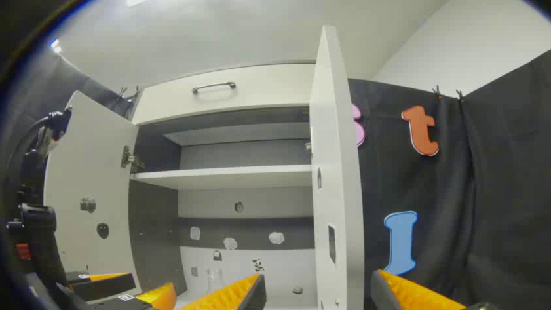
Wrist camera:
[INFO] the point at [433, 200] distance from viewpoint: 73 cm
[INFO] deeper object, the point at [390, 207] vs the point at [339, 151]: the point at [390, 207]
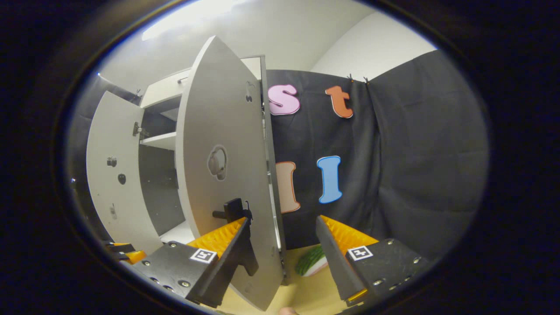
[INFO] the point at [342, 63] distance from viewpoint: 114 cm
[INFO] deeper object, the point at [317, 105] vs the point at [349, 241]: the point at [317, 105]
